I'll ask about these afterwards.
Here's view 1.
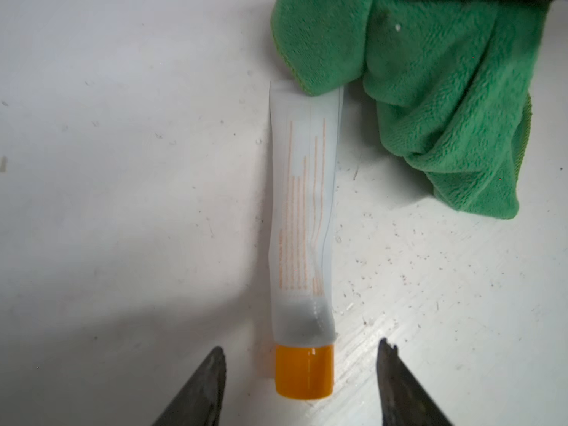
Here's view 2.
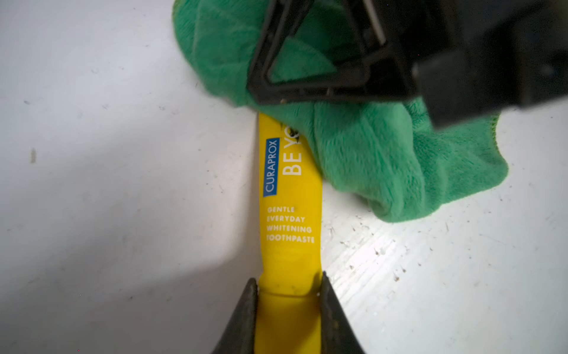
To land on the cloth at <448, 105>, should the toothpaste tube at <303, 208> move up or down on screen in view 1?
up
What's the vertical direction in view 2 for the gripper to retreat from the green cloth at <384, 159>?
down
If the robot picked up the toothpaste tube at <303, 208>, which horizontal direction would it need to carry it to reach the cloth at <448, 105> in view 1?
right
